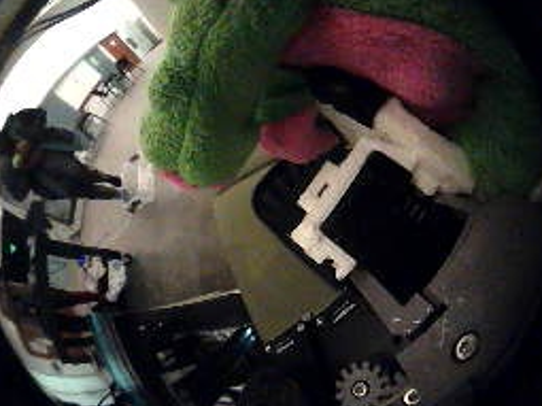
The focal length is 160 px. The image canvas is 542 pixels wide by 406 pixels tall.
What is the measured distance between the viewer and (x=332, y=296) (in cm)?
33.2

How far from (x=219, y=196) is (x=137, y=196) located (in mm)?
1086

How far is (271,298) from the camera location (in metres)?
0.369

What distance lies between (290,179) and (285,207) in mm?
78

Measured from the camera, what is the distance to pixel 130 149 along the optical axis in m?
1.686

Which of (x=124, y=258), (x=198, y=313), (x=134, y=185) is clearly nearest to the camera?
(x=198, y=313)

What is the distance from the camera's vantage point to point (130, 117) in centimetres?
205.7

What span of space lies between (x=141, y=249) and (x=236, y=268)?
1254 mm

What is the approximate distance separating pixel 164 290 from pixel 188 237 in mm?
471

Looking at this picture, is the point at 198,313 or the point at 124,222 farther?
the point at 124,222

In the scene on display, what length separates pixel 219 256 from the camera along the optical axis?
949 mm

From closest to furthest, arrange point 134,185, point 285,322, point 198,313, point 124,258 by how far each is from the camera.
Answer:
point 285,322
point 198,313
point 124,258
point 134,185

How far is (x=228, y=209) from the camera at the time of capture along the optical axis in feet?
1.533

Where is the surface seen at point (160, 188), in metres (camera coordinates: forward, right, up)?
(1.227, -0.970, 0.126)

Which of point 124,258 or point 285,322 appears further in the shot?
point 124,258

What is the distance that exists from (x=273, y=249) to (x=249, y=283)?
4.39 inches

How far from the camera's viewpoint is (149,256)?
1068 millimetres

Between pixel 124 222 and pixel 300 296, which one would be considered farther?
pixel 124 222

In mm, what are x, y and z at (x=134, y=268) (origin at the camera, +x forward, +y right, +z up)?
(1073, -1194, -597)

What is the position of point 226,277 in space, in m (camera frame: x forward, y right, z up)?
(0.904, -0.267, -0.454)

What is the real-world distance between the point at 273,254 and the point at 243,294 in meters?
0.140

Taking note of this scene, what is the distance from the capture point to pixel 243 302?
0.482 meters

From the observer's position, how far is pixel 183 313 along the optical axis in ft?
1.676
